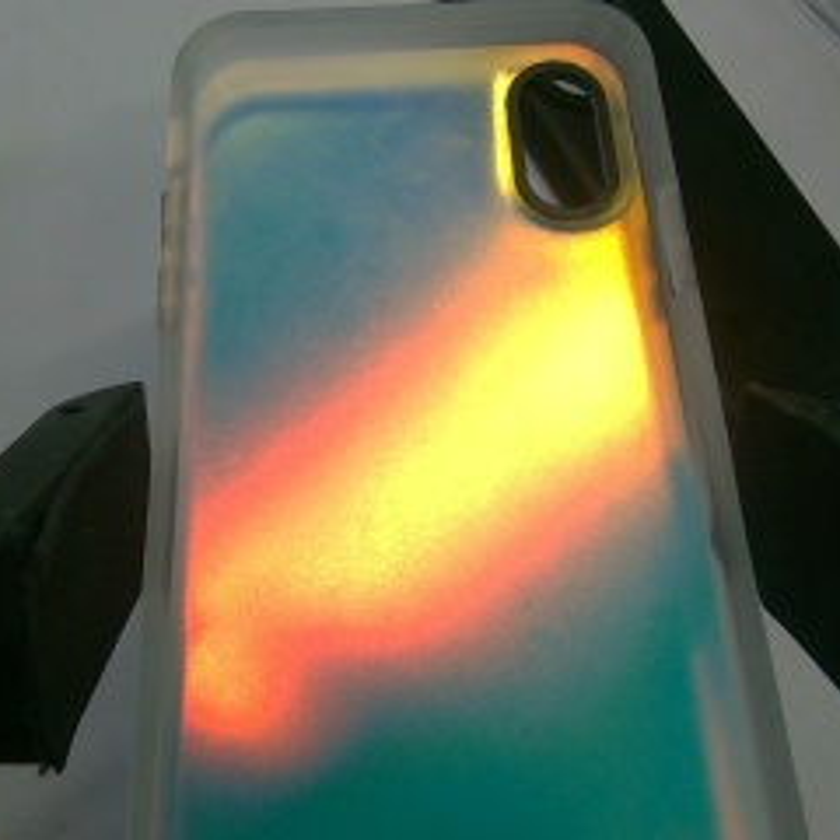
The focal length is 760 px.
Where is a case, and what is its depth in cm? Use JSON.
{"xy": [456, 631], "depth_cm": 8.1}
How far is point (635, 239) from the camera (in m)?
0.094
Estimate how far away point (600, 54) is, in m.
0.102
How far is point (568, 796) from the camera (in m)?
0.076
